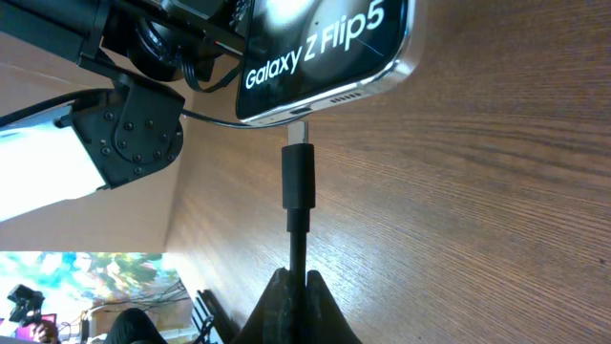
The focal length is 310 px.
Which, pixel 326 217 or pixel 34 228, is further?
pixel 34 228

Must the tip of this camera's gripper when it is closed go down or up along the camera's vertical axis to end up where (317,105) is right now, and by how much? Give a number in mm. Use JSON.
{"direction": "up", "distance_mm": 53}

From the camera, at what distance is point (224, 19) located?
0.15m

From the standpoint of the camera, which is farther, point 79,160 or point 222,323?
point 222,323

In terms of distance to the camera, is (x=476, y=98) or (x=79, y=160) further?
(x=476, y=98)

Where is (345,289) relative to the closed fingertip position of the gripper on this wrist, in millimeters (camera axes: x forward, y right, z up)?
(220, 43, -85)

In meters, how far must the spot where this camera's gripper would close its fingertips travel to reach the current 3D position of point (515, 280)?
0.18

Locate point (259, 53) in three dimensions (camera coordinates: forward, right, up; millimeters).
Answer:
(101, -14, 38)

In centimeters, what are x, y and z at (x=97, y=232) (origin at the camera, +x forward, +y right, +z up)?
(79.1, -52.7, -15.9)

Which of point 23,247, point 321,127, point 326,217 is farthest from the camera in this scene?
point 23,247

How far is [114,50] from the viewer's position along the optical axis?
0.754 ft

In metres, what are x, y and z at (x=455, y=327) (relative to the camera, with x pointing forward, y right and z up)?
(0.224, 0.112, -0.114)

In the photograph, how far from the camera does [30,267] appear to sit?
211.0 centimetres

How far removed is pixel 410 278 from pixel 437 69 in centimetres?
18.0

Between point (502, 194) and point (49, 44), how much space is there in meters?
0.31

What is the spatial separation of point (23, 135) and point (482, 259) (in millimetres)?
317

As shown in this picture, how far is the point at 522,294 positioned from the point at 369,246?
128 mm

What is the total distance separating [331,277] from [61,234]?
74.8 centimetres

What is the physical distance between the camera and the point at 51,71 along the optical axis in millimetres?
693

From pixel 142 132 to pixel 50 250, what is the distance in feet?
2.47

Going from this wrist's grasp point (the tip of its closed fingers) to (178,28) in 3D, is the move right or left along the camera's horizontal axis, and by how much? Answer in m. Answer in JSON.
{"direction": "left", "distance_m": 0.069}

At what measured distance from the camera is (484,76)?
0.23 meters

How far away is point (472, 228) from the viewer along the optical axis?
0.23 metres

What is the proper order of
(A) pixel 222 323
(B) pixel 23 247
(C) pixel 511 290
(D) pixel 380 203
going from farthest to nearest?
(B) pixel 23 247
(A) pixel 222 323
(D) pixel 380 203
(C) pixel 511 290

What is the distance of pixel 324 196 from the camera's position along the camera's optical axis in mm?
362

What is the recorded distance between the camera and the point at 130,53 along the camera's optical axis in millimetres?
227

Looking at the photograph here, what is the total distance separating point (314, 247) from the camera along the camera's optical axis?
36.2cm
